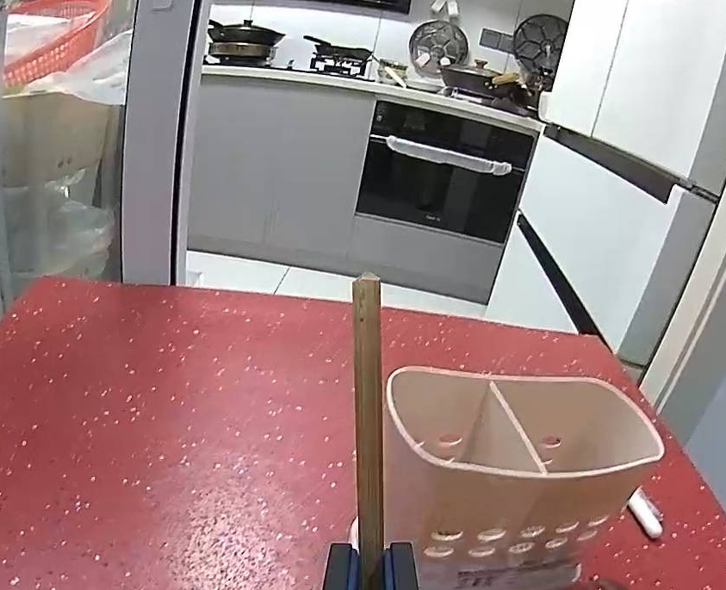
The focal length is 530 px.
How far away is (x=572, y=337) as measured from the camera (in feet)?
2.272

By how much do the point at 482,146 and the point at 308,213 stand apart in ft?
2.320

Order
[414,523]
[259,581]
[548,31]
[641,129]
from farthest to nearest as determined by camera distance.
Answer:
[548,31] > [641,129] > [259,581] > [414,523]

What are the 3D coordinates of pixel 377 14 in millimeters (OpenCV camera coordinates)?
(58, -1285, 2164)

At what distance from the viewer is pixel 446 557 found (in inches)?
9.84

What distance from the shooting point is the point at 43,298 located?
56.2 centimetres

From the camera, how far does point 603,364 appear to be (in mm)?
631

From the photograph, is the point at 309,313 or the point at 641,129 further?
the point at 641,129

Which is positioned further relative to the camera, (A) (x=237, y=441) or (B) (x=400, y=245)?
(B) (x=400, y=245)

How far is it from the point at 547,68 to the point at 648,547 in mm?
2280

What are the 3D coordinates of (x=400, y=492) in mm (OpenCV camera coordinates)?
(18, 91, 234)

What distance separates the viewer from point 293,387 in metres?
0.474

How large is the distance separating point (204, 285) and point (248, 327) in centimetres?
142.2

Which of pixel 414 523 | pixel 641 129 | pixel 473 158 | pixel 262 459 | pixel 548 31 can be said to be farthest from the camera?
pixel 548 31

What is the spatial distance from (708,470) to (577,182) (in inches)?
25.88

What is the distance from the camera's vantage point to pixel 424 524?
0.236 meters

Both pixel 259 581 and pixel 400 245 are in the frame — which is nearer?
pixel 259 581

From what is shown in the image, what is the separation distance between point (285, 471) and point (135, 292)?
13.56 inches

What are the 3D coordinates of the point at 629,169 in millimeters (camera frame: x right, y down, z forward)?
(430, -230, 790)

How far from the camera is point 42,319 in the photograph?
0.520 m

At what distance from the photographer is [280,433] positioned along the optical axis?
41.4 cm

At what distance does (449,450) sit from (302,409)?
7.36 inches

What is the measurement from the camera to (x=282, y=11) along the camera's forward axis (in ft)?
7.136
